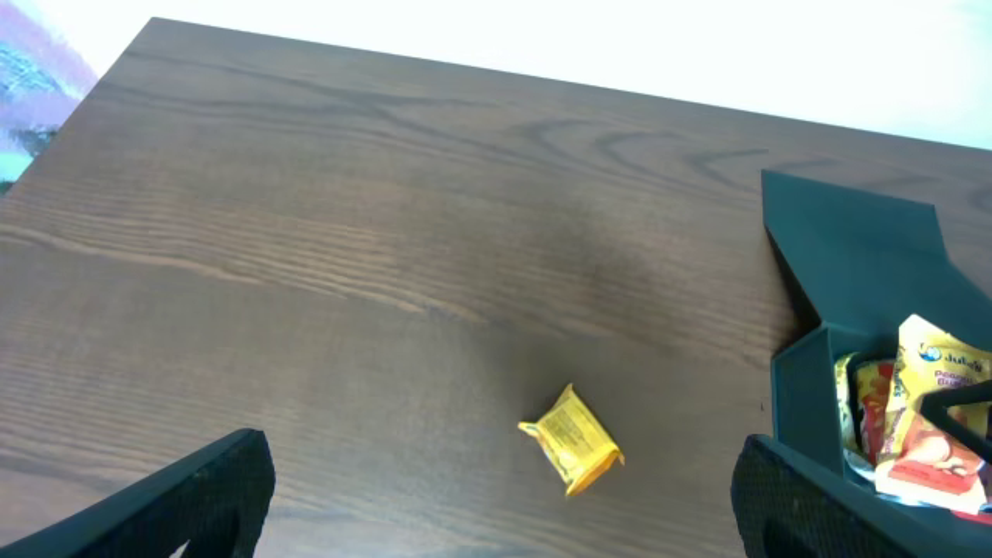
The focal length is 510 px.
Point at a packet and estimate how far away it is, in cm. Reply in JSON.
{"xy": [580, 448], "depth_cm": 39.8}
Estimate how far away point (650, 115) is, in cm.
62.0
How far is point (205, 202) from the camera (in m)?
0.522
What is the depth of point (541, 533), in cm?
39.2
